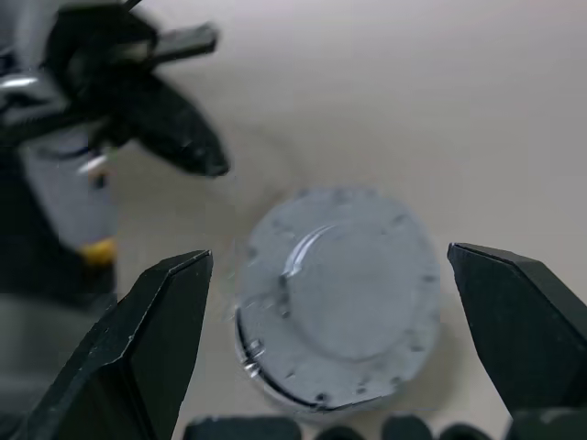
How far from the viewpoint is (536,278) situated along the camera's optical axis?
0.233ft

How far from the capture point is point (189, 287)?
0.275 feet

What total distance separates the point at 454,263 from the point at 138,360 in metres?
0.083

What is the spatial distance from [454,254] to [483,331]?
24mm

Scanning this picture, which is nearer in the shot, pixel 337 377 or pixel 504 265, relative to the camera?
pixel 504 265

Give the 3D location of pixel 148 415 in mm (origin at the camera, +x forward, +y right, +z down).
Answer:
(62, -25, 34)

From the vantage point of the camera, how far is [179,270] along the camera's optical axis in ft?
0.261

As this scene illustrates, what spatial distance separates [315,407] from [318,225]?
0.069m

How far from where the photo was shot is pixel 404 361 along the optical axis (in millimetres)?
136

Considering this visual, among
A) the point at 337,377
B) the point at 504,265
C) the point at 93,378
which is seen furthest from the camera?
the point at 337,377

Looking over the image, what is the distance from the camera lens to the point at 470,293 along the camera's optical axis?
0.091 metres

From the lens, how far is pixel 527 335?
70mm

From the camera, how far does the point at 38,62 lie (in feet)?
0.532

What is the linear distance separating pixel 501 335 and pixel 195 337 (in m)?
0.069

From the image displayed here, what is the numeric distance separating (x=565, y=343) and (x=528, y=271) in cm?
1.6

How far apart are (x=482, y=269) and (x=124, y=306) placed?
3.12 inches

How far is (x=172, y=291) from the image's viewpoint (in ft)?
0.243

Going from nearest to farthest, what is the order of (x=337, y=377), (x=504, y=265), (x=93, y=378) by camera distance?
(x=93, y=378) → (x=504, y=265) → (x=337, y=377)

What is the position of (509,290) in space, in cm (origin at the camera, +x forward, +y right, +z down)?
(7.6, 4.6, 1.4)

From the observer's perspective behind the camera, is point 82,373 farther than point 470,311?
No

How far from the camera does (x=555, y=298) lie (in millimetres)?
66

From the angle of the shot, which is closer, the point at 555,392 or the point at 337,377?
the point at 555,392

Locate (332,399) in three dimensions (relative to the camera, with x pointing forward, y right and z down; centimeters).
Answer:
(13.4, 1.6, 6.6)
